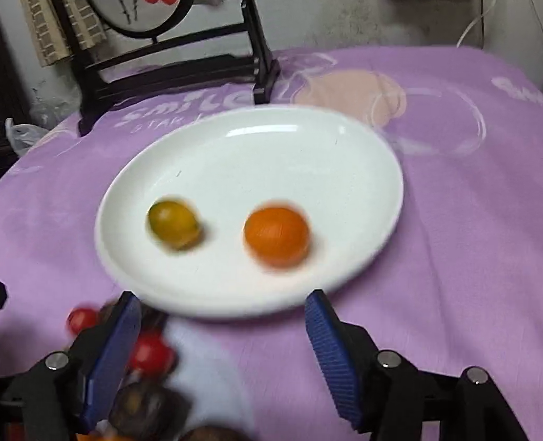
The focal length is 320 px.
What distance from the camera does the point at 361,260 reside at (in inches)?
7.01

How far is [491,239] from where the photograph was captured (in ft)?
0.649

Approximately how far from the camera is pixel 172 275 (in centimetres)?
22.4

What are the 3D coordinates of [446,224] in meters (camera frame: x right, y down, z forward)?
(0.133, 0.004, 0.218)

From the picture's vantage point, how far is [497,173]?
24.0 centimetres

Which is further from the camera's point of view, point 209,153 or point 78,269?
point 209,153

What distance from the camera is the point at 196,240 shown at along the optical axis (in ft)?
0.813

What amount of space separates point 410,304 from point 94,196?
33.4cm

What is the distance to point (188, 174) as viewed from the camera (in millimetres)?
317

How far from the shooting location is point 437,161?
26.7cm

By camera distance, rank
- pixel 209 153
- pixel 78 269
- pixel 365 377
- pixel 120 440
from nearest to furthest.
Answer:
pixel 365 377 < pixel 120 440 < pixel 78 269 < pixel 209 153

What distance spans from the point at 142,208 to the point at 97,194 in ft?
0.315

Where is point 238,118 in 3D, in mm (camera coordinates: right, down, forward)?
(-35, -112, 342)

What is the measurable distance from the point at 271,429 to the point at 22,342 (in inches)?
8.36

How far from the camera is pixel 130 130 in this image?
1.392 feet

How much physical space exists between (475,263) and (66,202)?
415mm

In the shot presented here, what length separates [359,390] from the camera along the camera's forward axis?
2.87 inches

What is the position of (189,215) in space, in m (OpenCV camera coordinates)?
(-0.060, -0.004, 0.229)

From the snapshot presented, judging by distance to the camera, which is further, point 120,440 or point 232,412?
point 232,412

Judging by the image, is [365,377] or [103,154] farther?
[103,154]

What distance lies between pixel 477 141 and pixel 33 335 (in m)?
0.448

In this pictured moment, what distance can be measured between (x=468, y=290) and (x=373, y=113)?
23.4 centimetres

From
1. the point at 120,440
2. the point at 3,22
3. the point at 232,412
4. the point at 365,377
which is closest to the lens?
the point at 365,377
